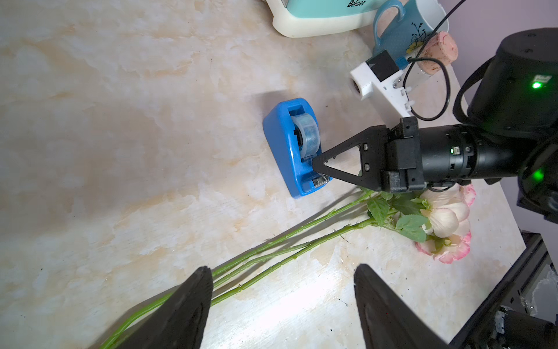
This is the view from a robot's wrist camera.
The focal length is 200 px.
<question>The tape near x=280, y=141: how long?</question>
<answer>110 millimeters</answer>
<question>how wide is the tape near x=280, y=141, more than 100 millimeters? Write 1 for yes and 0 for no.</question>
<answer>0</answer>
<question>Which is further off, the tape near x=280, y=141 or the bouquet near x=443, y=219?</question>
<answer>the bouquet</answer>
